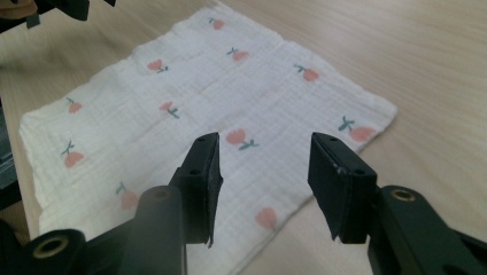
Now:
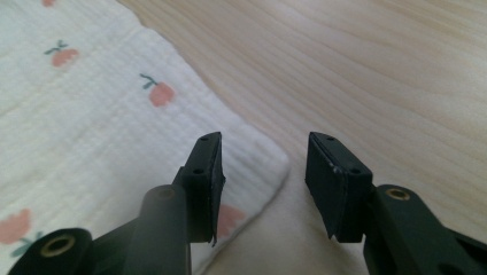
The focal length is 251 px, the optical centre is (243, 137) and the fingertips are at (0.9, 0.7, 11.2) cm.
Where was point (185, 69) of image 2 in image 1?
[323, 62]
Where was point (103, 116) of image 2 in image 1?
[274, 86]
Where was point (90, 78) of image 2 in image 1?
[259, 67]
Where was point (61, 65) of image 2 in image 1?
[239, 60]
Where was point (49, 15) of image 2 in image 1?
[220, 34]
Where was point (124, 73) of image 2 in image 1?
[282, 64]
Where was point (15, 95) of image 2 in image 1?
[215, 75]
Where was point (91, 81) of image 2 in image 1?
[260, 69]
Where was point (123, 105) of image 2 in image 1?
[286, 80]
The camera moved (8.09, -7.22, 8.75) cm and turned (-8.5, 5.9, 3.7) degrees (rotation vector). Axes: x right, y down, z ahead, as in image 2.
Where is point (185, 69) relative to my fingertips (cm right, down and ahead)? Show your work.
Same point in image 1: (323, 62)
Lens distortion: small
Without the rotation = (323, 62) rotated by (8.5, -5.9, -3.7) degrees = (293, 17)
Shift in x = 293 - 185 = 108 px
Pixels from centre = 293 - 243 = 50 px
Depth = (focal length * move right - pixels from centre * move ahead) / shift = (251 * 8.09 - 50 * 8.75) / 108 = (2030.59 - 437.5) / 108 = 1593.09 / 108 = 14.8 cm
Right of the camera = (x - centre x) * depth / focal length = (185 - 243) * 14.8 / 251 = -3.4 cm
Down from the camera = (y - centre y) * depth / focal length = (69 - 137) * 14.8 / 251 = -4.0 cm
From the fingertips = (right, down, depth) - fingertips = (-3.4, -4.0, 14.8) - (0.9, 0.7, 11.2) = (-4.3, -4.7, 3.6) cm
Between the fingers? no
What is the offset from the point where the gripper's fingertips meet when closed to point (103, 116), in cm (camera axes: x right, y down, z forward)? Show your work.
Same point in image 1: (274, 86)
Lens distortion: small
Without the rotation = (274, 86) rotated by (8.5, -5.9, -3.7) degrees = (244, 45)
Shift in x = 244 - 103 = 141 px
Pixels from centre = 244 - 243 = 1 px
Depth = (focal length * move right - pixels from centre * move ahead) / shift = (251 * 8.09 - 1 * 8.75) / 141 = (2030.59 - 8.75) / 141 = 2021.84 / 141 = 14.3 cm
Right of the camera = (x - centre x) * depth / focal length = (103 - 243) * 14.3 / 251 = -8.0 cm
Down from the camera = (y - centre y) * depth / focal length = (116 - 137) * 14.3 / 251 = -1.2 cm
From the fingertips = (right, down, depth) - fingertips = (-8.0, -1.2, 14.3) - (0.9, 0.7, 11.2) = (-8.9, -1.9, 3.1) cm
Between the fingers? no
